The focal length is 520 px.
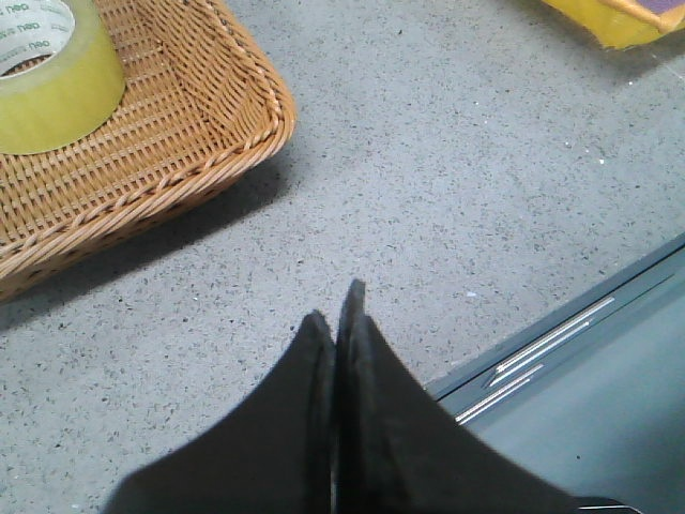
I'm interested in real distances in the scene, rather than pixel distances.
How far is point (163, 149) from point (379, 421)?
305 mm

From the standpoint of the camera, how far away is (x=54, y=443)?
0.263m

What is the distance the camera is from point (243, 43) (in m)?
0.317

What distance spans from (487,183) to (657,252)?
0.354ft

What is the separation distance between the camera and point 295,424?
0.239 feet

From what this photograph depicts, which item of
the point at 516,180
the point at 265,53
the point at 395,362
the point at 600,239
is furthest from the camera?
the point at 265,53

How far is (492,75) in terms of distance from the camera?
0.395 m

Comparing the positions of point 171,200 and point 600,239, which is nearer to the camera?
point 171,200

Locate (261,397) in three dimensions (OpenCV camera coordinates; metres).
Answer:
(-0.013, 0.026, 0.082)

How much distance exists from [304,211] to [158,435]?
150 mm

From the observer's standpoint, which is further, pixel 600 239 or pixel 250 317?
pixel 600 239

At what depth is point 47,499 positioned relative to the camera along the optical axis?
0.822 feet

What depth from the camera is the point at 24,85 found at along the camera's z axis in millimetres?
302

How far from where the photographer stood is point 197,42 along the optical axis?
13.84 inches

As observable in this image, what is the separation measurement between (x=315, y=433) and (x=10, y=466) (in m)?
0.256

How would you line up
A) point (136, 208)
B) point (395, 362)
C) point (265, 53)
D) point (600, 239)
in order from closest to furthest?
point (395, 362) < point (136, 208) < point (600, 239) < point (265, 53)

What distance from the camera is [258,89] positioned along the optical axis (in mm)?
304

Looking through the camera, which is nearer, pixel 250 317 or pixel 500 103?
pixel 250 317

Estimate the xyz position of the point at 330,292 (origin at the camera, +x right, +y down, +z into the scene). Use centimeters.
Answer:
(-0.8, 3.5, 30.5)

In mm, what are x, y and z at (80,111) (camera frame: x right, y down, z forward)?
(-164, -76, 331)

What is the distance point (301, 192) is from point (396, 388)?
264 millimetres

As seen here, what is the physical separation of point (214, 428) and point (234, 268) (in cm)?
24.6

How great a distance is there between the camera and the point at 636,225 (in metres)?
0.326
